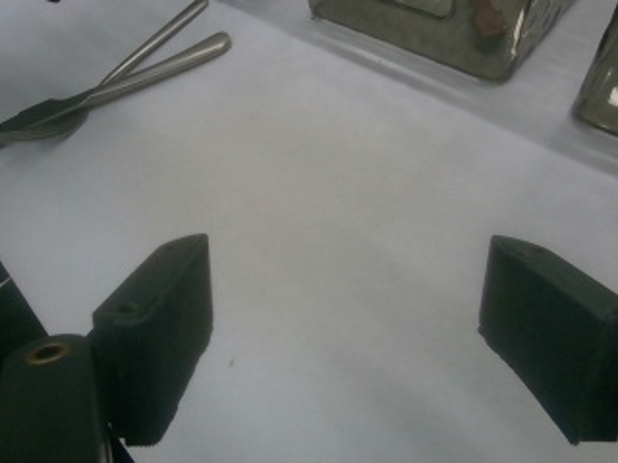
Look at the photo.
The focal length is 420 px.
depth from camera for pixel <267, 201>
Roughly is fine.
233 mm
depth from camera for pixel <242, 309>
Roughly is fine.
206 mm
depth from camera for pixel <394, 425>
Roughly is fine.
169 mm
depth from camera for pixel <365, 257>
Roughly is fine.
206 mm
